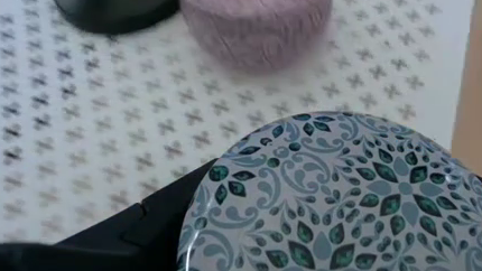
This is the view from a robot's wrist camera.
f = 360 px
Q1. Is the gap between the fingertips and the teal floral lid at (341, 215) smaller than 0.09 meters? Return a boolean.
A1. True

